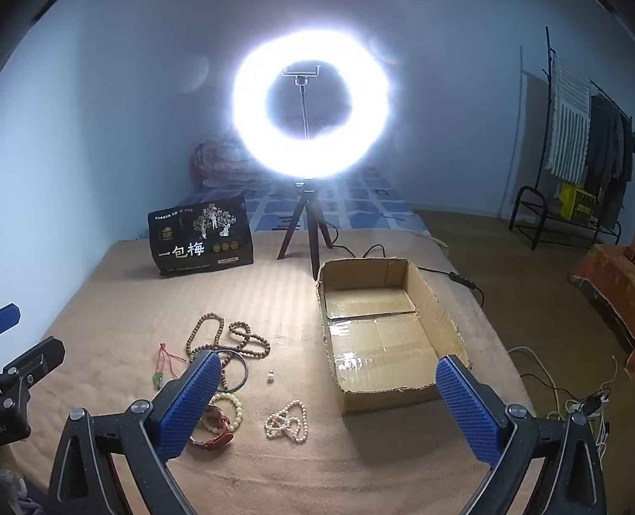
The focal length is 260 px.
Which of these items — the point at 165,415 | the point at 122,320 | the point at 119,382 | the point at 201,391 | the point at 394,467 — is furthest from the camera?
the point at 122,320

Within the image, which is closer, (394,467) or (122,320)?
(394,467)

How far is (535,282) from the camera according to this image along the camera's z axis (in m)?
1.021

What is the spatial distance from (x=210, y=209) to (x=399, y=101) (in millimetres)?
1527

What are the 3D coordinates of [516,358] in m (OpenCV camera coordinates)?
(0.684, 0.334, 0.646)

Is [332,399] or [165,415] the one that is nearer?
[165,415]

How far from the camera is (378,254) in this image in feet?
1.985

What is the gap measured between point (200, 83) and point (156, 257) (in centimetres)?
115.8

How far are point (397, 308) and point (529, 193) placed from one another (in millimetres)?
2003

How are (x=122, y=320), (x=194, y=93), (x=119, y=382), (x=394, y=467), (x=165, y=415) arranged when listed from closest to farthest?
(x=165, y=415)
(x=394, y=467)
(x=119, y=382)
(x=122, y=320)
(x=194, y=93)

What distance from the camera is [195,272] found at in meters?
0.548

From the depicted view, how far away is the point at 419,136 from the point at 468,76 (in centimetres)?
64.1

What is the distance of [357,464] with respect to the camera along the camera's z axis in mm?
217

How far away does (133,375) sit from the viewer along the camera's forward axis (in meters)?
0.302

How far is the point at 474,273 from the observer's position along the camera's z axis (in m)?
1.107

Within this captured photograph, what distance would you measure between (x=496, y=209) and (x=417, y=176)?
79.2 centimetres

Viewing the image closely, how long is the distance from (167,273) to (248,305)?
0.255m

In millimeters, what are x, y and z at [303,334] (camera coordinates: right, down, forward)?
(-23, 120, 393)

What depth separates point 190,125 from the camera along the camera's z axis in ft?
3.589

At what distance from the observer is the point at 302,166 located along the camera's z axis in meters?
0.467

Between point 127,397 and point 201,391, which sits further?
point 127,397

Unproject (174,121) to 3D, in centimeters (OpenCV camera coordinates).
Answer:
(-65.6, -63.6, 94.3)

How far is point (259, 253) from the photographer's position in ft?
2.027
